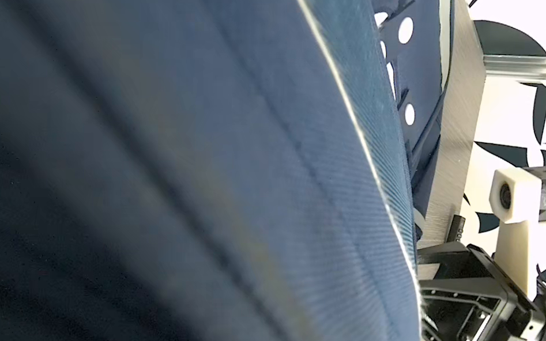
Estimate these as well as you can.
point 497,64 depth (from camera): 0.763m
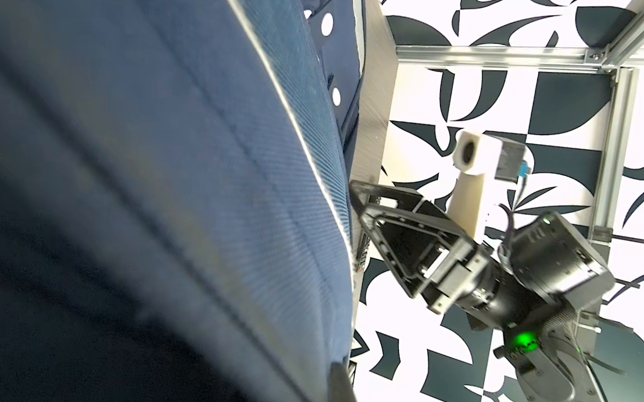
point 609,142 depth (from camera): 0.698m
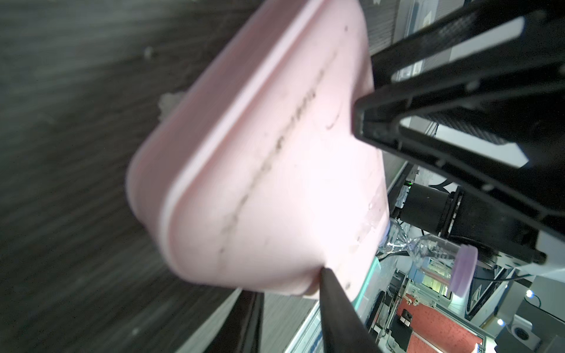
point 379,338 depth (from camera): 0.661m
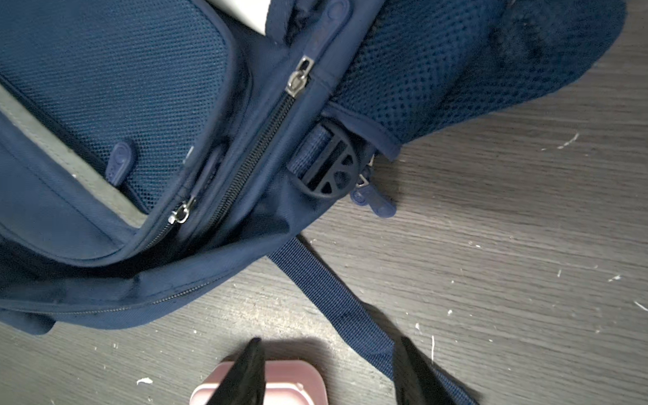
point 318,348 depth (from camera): 0.196m
